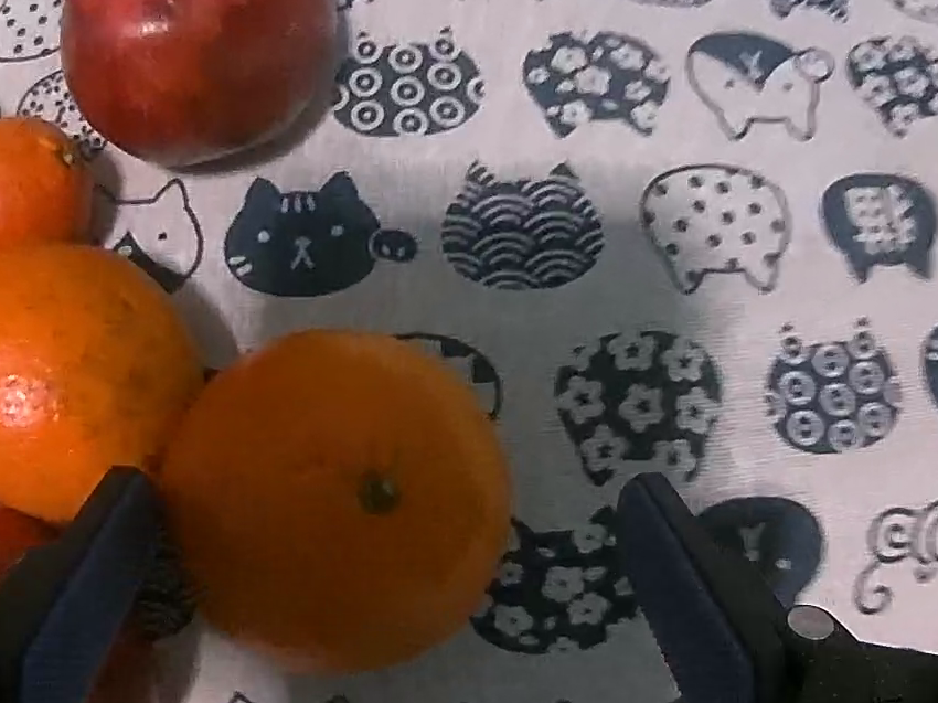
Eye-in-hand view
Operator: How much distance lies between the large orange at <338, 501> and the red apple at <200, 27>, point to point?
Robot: 9.7 cm
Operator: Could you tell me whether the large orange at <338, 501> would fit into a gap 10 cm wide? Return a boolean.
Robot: true
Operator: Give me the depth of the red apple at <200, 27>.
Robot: 13.0 cm
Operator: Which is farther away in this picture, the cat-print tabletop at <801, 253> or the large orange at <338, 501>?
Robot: the cat-print tabletop
